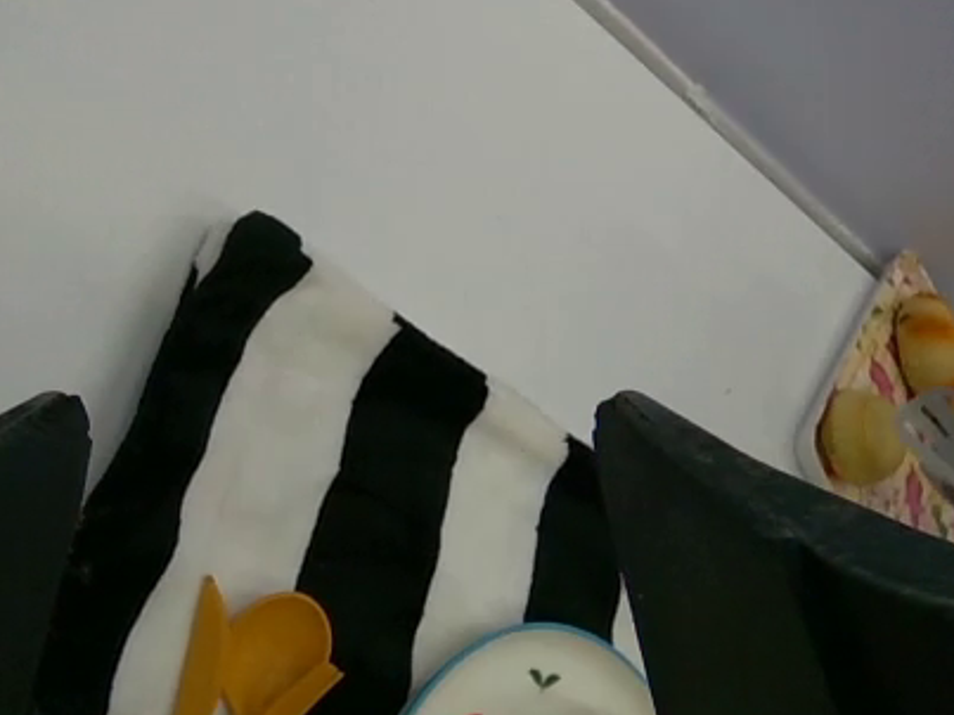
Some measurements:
The distance from the fingertips to the plate located at (550, 687) is 31.2 cm.
Counting only the direction the gripper points, the striped cloth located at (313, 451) is ahead of the jaw tips by 10.6 cm.
The striped cloth is positioned to the gripper's left.
